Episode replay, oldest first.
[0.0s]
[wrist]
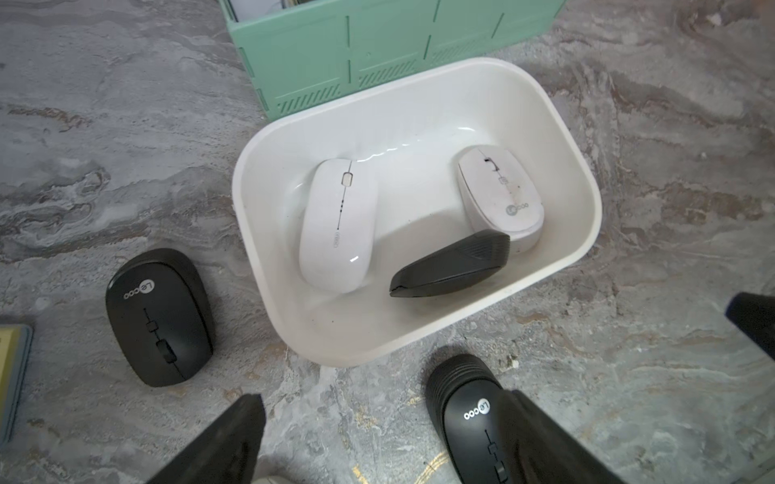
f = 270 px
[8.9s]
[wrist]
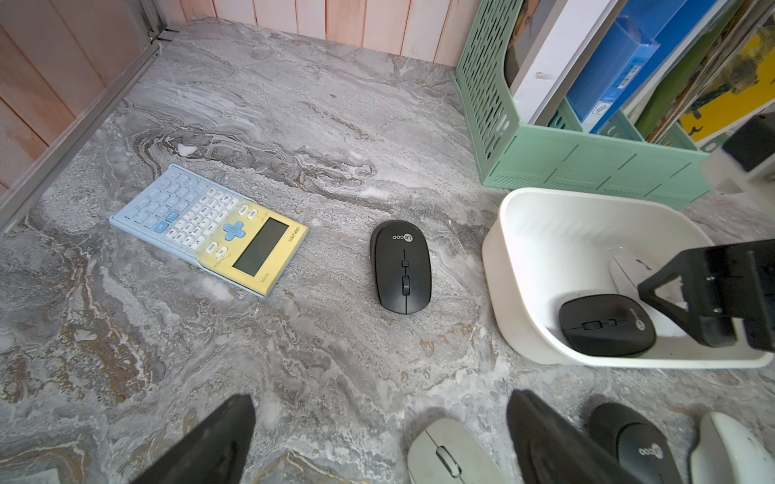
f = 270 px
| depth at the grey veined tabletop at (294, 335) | 23.9 cm |
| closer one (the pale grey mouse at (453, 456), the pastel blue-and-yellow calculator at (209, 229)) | the pale grey mouse |
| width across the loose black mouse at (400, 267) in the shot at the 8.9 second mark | 5.7 cm |
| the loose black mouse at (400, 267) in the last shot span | 8.9 cm |
